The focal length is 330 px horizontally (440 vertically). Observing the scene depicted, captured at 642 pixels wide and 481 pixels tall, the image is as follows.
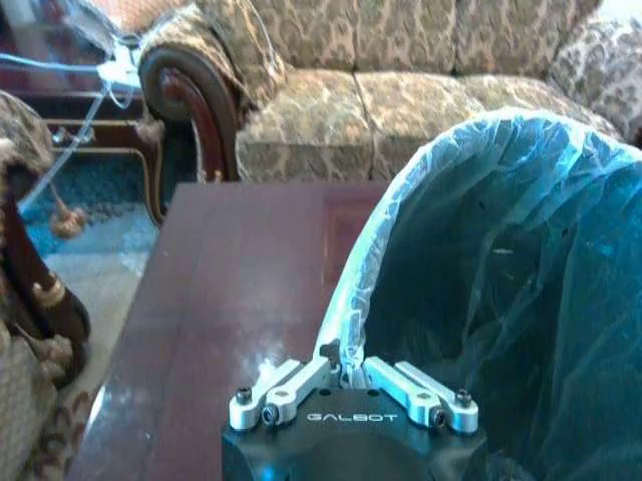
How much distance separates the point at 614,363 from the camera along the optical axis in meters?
0.235

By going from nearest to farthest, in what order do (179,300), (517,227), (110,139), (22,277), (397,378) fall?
(397,378), (517,227), (179,300), (22,277), (110,139)

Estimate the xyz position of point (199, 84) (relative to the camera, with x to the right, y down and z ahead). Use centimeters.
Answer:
(-44.0, -41.2, 113.3)

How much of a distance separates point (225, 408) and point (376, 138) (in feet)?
3.175

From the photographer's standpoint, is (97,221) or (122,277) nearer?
(122,277)

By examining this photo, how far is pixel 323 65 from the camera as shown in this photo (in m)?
1.633

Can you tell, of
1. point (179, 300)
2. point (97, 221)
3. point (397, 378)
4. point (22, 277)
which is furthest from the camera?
point (97, 221)

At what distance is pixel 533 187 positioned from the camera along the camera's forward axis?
24.0cm

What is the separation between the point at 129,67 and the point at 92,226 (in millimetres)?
613

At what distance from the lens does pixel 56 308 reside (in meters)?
0.937

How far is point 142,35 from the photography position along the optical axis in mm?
1330

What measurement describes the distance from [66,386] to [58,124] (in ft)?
2.446

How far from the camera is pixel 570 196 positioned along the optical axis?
23.0 cm

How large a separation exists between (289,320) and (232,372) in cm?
12.0

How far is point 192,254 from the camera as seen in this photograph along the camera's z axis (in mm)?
689

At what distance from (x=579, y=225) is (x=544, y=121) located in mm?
68

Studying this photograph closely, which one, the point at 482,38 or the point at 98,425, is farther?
the point at 482,38

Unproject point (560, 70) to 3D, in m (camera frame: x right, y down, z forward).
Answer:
(1.214, -0.665, 1.672)

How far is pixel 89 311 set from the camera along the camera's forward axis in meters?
1.210

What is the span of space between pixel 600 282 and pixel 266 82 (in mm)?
1277

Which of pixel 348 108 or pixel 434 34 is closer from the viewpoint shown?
pixel 348 108

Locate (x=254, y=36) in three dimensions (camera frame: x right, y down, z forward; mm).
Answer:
(-281, -611, 1286)

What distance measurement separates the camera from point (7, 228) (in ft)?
2.456
